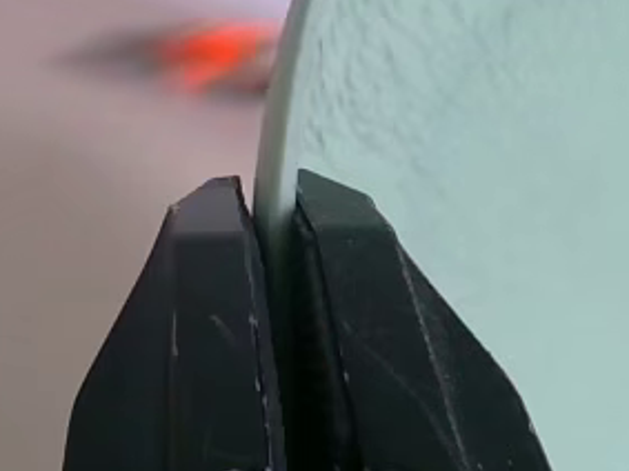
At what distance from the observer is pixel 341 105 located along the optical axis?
0.120 meters

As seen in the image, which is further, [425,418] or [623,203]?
[623,203]

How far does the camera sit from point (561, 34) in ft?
0.485

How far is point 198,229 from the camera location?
0.261 feet

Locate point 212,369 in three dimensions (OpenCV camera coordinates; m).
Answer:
(-0.008, 0.010, 0.067)

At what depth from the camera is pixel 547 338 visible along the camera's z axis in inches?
5.49

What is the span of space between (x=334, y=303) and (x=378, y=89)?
2.25 inches

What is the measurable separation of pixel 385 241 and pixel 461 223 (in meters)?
0.054

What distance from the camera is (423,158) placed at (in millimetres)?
129

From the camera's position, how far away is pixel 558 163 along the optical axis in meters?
0.144

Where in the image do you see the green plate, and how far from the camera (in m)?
(581, 149), 0.148 m

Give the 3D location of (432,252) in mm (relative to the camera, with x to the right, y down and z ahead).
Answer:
(16, 2, 129)

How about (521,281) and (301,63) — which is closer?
(301,63)

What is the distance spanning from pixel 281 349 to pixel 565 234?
2.95 inches

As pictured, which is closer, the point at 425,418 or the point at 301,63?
the point at 425,418

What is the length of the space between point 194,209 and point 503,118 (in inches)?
2.75

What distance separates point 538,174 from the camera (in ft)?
0.466

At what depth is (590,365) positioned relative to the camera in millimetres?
144
